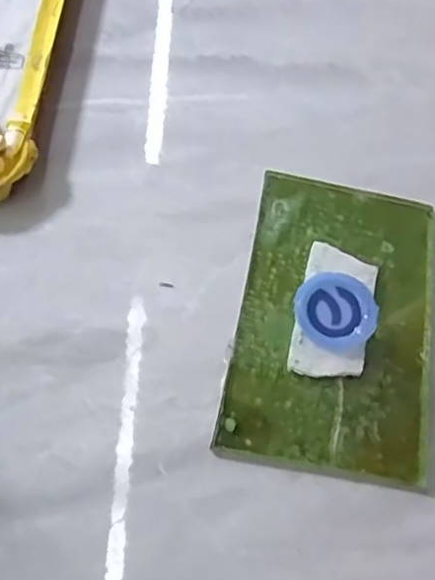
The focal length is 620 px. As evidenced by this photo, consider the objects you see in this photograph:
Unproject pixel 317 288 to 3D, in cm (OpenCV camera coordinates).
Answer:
(3.5, -0.1, 22.0)

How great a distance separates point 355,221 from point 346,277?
2.6 centimetres

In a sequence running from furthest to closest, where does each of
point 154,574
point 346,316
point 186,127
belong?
point 186,127, point 346,316, point 154,574

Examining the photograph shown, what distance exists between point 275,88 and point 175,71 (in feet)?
0.141

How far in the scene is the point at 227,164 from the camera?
244mm

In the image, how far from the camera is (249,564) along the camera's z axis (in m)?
0.198

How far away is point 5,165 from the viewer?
23.2 cm

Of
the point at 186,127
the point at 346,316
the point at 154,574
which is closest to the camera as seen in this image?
the point at 154,574

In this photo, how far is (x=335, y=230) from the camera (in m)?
0.230

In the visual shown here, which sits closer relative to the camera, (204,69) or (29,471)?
(29,471)

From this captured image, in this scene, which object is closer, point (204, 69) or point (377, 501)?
point (377, 501)

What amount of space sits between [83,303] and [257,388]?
7.0 centimetres

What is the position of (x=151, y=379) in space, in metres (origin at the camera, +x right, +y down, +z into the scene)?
(-0.023, 0.031, 0.216)

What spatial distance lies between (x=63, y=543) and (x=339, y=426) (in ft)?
0.318

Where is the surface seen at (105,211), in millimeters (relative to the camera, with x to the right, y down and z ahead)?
(-43, -30, 237)

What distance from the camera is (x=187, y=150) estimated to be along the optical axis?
0.807 ft

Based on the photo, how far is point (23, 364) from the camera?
21.7 cm

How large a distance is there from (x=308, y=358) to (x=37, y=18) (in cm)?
18.3

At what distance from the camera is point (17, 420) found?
210 mm

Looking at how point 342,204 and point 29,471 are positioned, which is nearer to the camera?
point 29,471

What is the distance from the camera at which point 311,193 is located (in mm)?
235

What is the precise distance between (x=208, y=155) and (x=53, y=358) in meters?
0.099

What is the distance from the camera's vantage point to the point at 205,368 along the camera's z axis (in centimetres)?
21.8
